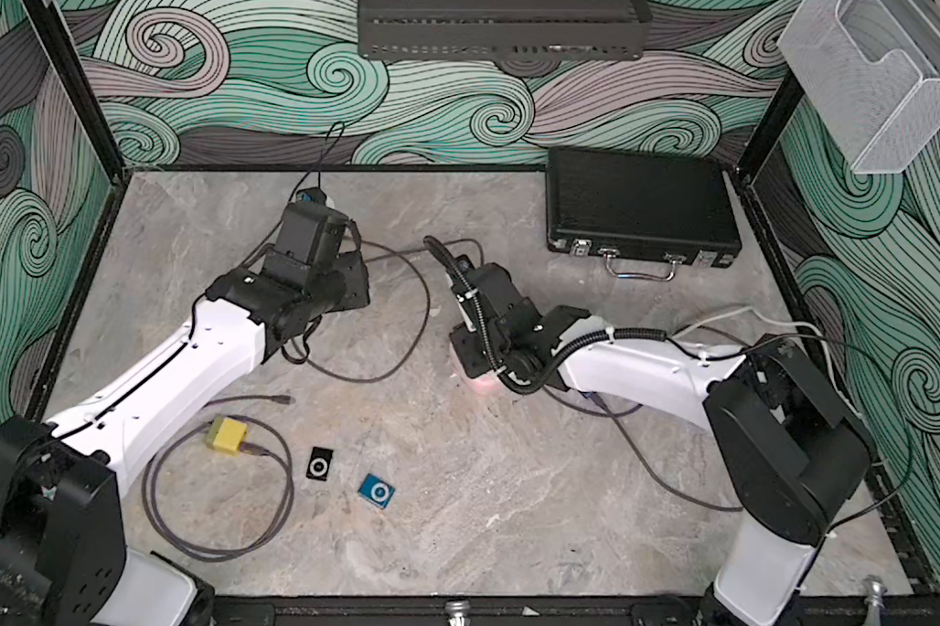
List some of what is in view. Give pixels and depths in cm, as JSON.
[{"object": "black mp3 player", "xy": [320, 460], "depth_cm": 87.5}, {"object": "yellow charger adapter", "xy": [229, 432], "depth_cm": 89.1}, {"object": "blue mp3 player", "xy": [378, 490], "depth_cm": 85.2}]
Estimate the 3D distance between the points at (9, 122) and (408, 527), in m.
0.788
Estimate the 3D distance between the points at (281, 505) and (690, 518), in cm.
51.9
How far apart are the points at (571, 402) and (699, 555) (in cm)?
23.2
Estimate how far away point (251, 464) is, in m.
0.884
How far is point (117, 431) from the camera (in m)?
0.454
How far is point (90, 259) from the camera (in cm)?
116.4
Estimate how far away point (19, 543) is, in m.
0.441
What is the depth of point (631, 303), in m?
1.052
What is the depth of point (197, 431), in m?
0.909
